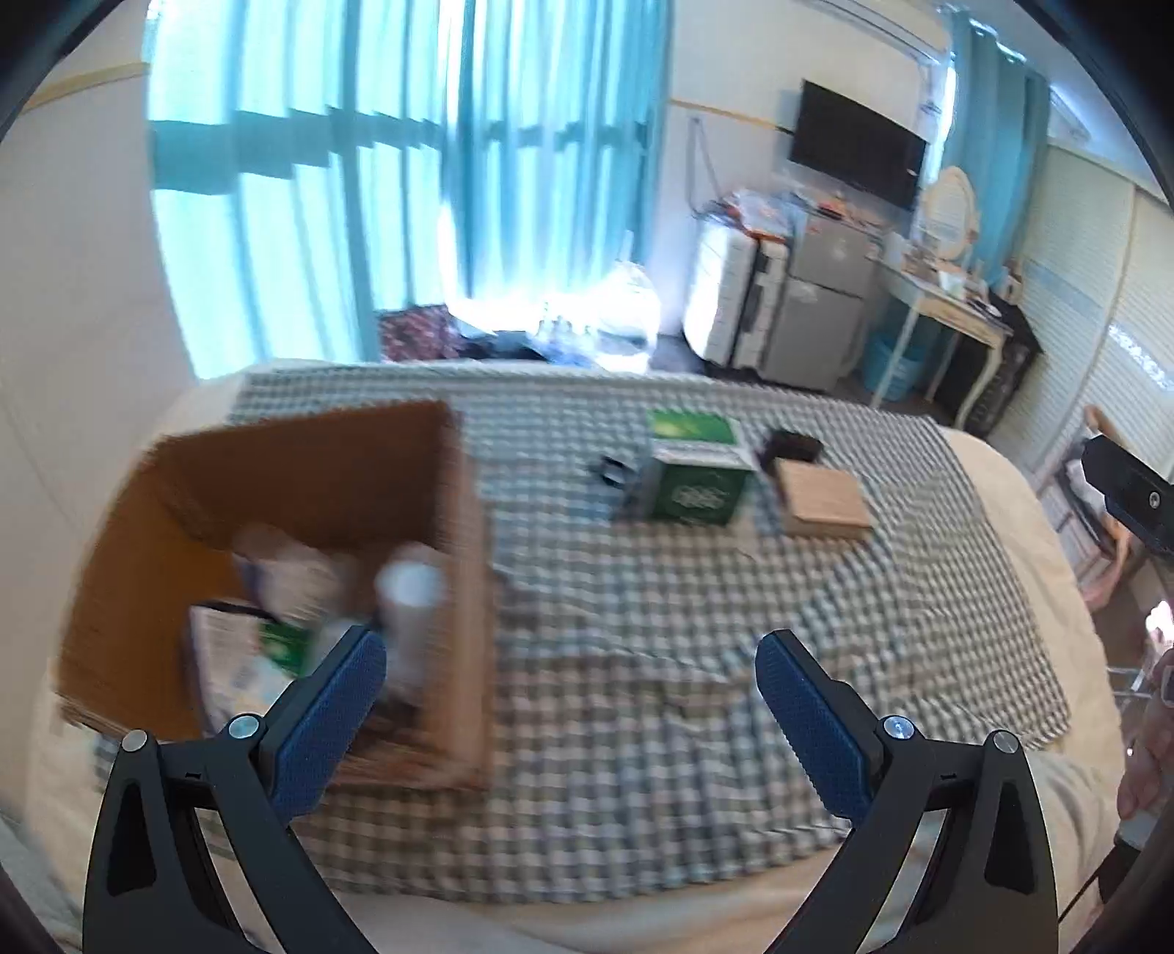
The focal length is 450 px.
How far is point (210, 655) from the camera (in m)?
0.21
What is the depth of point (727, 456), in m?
0.34
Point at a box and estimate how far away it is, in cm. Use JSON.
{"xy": [698, 465], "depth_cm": 33.4}
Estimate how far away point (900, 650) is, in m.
0.30
